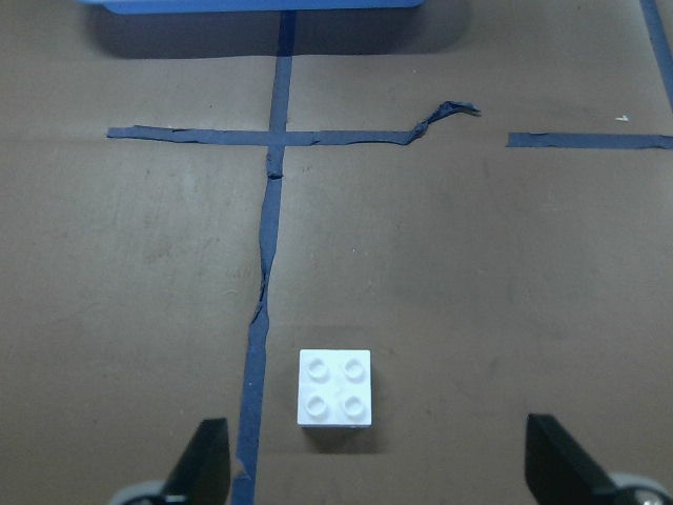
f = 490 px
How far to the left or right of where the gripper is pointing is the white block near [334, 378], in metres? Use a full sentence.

Relative to the jaws, the side-to-side position of the white block near [334, 378] is 0.014 m left.

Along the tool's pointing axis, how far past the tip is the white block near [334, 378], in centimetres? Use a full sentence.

The axial distance from the jaws to the white block near [334, 378] is 5.4 cm.

